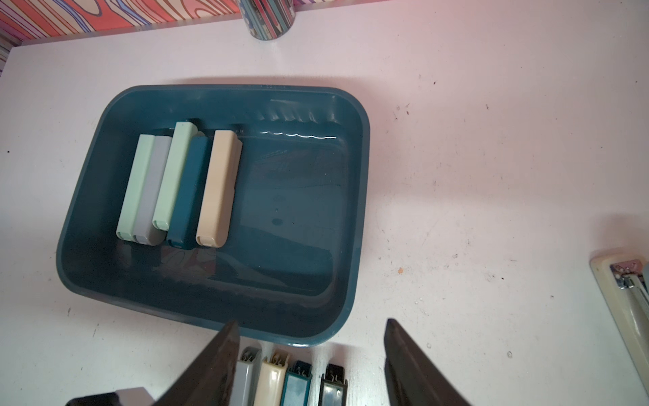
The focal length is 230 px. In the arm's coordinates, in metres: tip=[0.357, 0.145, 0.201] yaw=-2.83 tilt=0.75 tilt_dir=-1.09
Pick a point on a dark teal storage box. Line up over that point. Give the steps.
Dark teal storage box: at (278, 279)
Where the gripper would land: (339, 292)
Gap right in the image: about -0.077 m
Gap up in the image: about 0.012 m
Image right, in the arm's axes = (cos(yaw), sin(yaw)) = (cos(-2.83), sin(-2.83)) = (-0.952, -0.307)
Image up, in the arm's axes = (-sin(yaw), cos(yaw)) = (0.307, -0.952)
Move = gap right * image right + gap up * image up = -0.077 * (-0.952, -0.307) + 0.012 * (0.307, -0.952) = (0.077, 0.012) m
New position = tip + move = (0.357, 0.145) + (0.077, 0.012) = (0.434, 0.157) m
Distance to move = sqrt(0.077^2 + 0.012^2) = 0.078 m
Lined up already (within 0.02 m)? 0.078 >= 0.02, so no
